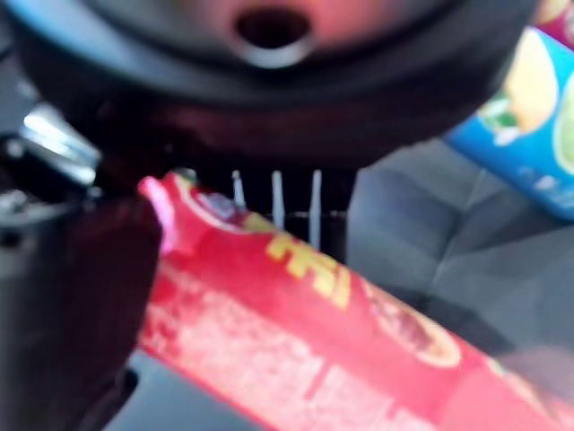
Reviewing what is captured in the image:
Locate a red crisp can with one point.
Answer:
(297,349)

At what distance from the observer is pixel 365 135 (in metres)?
0.071

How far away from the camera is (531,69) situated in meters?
0.112

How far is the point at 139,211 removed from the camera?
0.292 ft

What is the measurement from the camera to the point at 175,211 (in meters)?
0.104

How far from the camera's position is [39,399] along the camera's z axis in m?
0.080

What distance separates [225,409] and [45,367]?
7.31 inches

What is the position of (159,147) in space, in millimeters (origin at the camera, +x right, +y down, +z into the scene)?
(-40, -24, 85)

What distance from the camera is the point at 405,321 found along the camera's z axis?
0.100 meters

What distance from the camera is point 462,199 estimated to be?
25.9 centimetres

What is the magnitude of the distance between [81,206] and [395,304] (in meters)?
0.110

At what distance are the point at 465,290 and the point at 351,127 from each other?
188 mm

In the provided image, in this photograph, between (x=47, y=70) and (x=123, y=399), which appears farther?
(x=123, y=399)

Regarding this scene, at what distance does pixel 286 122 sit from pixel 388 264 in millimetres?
210

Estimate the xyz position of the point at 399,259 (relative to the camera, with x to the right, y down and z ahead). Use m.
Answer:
(0.103, 0.031, 0.246)

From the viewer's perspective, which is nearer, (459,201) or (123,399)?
(123,399)

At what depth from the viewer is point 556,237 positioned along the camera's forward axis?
0.495 ft

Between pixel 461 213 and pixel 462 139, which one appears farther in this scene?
pixel 461 213
